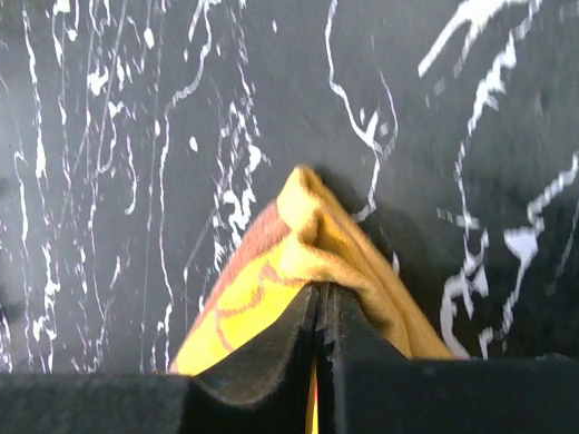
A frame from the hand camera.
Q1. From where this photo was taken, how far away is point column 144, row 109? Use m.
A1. 0.223 meters

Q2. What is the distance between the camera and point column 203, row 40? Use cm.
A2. 18.3 centimeters

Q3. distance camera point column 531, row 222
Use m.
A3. 0.108 meters

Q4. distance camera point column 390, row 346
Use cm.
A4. 9.1 centimeters

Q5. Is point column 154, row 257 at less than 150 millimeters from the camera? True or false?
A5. false

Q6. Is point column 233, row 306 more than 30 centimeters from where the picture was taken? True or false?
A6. false

